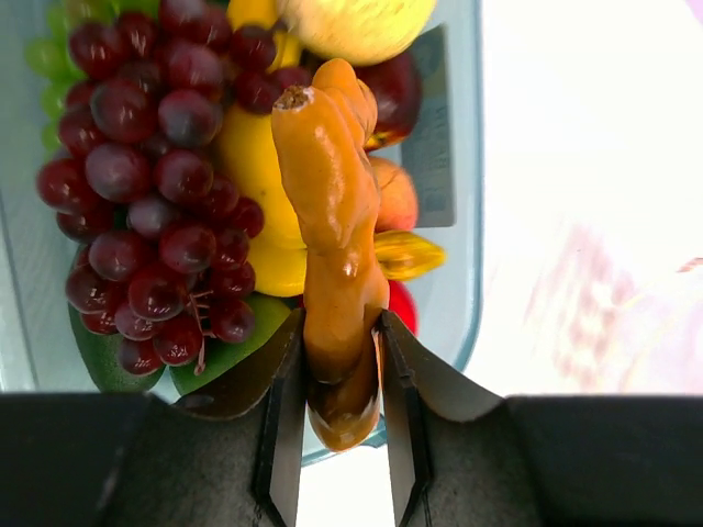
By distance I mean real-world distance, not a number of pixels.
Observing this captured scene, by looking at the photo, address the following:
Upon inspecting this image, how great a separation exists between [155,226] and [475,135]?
0.193 m

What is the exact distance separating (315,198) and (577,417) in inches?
3.11

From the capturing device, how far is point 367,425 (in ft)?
0.422

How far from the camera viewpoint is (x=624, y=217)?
0.487m

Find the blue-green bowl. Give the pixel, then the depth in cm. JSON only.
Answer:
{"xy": [462, 253], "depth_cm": 27.0}

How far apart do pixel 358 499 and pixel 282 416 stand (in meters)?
0.316

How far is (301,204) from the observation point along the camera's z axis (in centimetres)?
10.4

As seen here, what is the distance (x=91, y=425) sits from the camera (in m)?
0.032

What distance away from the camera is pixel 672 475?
0.099 feet

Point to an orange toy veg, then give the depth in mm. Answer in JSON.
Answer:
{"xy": [324, 187], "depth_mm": 101}

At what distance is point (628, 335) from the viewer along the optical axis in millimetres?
515

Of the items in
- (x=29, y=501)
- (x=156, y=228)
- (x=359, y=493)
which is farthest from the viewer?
(x=359, y=493)

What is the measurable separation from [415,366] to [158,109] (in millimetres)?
128

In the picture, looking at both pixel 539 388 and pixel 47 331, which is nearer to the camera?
pixel 47 331

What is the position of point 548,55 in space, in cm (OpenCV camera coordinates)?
(18.6, -20.2, 40.4)

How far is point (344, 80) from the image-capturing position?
0.130 metres

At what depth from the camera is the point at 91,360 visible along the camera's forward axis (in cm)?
20.1

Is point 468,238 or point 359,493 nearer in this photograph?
point 468,238

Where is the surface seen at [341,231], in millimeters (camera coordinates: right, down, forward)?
(-3, -9, 109)
